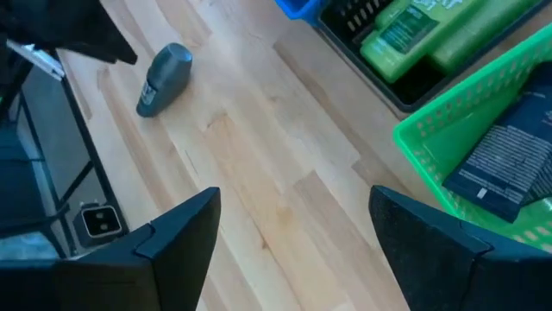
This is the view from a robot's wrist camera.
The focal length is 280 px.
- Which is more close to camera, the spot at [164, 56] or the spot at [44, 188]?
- The spot at [164, 56].
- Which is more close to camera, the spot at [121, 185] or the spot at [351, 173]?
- The spot at [351, 173].
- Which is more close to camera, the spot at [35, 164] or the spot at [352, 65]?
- The spot at [352, 65].
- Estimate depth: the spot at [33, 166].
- 2251 mm.
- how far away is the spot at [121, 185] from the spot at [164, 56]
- 207 mm.
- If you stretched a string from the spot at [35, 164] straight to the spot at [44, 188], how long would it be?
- 245 mm.
